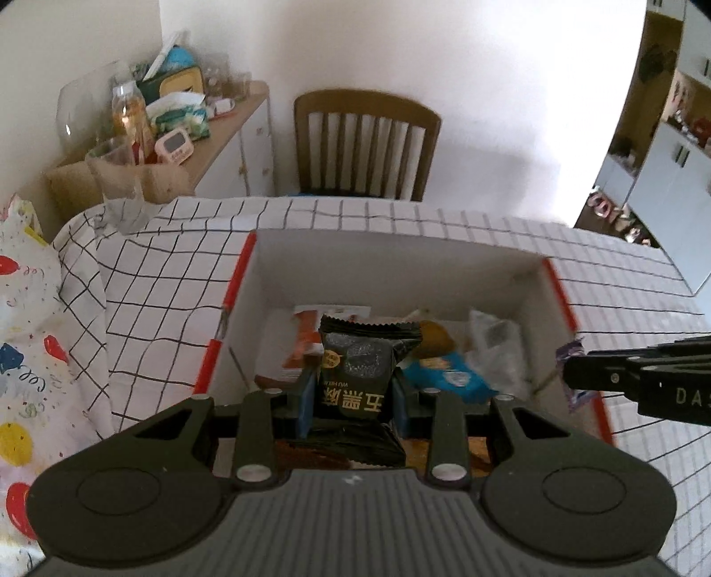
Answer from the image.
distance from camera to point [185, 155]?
Roughly 51.7 cm
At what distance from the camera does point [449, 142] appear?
Roughly 99.8 cm
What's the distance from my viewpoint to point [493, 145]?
Roughly 99.1 cm
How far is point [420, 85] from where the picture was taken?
Roughly 85.5 cm
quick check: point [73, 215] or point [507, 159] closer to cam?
Point [73, 215]
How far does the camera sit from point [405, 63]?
Roughly 80.6 cm
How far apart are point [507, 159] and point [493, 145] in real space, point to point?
Roughly 8.3 cm
